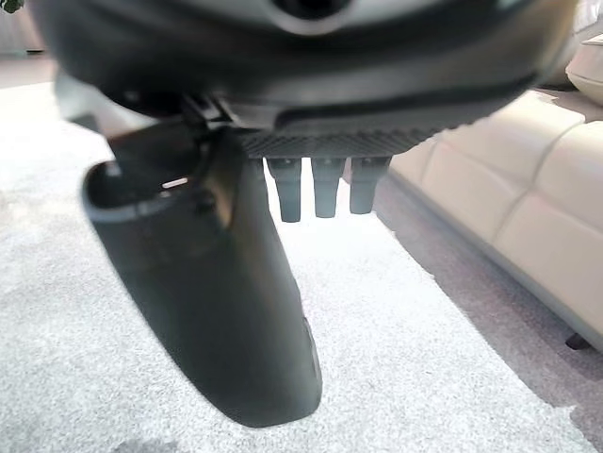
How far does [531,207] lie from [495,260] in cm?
14.4

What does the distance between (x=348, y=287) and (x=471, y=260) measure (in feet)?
1.130

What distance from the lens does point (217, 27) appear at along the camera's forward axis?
4.2 centimetres

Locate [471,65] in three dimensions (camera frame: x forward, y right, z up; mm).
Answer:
(45, 27, 27)

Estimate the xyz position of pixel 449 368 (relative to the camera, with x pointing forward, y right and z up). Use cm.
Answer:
(47.3, 25.0, -22.3)

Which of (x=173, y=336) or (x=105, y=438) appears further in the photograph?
(x=105, y=438)

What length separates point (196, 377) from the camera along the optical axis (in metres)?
0.071

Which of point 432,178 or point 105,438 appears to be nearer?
point 105,438

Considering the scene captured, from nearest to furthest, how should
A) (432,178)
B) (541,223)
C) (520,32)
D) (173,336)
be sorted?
1. (520,32)
2. (173,336)
3. (541,223)
4. (432,178)

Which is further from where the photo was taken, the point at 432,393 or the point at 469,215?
the point at 469,215

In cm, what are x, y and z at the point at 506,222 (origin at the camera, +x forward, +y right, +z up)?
(56.9, 41.4, 2.7)

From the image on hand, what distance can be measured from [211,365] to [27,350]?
0.596 m

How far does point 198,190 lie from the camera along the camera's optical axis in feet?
0.164

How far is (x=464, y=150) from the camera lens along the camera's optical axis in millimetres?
637

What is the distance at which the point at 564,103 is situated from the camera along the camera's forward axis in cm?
52.1

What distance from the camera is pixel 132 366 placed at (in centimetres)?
44.6

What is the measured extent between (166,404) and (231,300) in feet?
1.477

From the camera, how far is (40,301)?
53.5cm

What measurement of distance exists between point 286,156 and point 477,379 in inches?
21.41

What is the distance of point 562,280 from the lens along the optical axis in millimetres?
485

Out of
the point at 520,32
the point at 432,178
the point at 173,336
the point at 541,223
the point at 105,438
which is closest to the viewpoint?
the point at 520,32

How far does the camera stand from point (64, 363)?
0.442m
